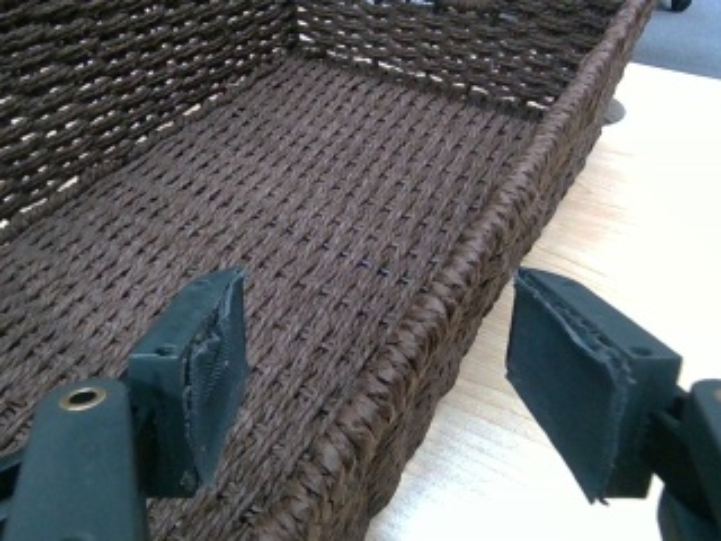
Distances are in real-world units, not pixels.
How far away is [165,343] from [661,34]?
2.110 metres

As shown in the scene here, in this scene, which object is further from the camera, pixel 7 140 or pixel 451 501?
pixel 7 140

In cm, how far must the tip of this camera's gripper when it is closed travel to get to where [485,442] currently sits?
12.6

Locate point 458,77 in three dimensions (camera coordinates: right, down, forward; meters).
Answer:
(0.071, -0.140, 0.358)

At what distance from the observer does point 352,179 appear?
11.95 inches

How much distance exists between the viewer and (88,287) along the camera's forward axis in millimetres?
249

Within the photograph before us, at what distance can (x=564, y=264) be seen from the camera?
272mm

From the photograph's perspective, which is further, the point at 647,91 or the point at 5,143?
the point at 647,91

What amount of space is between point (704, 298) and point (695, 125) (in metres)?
0.164

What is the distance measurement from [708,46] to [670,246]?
182.4cm

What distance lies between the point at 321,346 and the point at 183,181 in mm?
152

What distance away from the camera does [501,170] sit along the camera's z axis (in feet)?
1.003

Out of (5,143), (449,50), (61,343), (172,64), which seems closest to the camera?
(61,343)

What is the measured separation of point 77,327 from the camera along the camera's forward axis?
23.5 centimetres

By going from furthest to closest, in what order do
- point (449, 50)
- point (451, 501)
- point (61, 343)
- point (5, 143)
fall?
point (449, 50) → point (5, 143) → point (61, 343) → point (451, 501)

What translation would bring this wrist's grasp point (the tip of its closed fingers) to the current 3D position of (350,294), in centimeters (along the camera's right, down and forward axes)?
(-0.9, 0.5, 13.4)

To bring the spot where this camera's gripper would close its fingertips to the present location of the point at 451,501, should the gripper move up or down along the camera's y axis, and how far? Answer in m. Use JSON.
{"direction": "down", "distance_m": 0.084}

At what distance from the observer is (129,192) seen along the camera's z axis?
0.299 metres

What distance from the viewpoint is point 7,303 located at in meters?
0.242

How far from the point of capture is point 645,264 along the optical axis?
0.271m

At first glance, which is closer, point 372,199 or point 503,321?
point 503,321

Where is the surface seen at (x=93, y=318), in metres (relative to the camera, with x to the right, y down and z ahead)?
(-0.134, 0.024, 0.238)

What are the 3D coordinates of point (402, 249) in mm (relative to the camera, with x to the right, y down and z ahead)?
(22, -12, 265)

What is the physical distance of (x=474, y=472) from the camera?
200 millimetres

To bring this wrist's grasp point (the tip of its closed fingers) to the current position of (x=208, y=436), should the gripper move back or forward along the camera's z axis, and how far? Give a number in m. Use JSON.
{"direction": "back", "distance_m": 0.034}

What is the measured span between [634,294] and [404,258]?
0.391ft
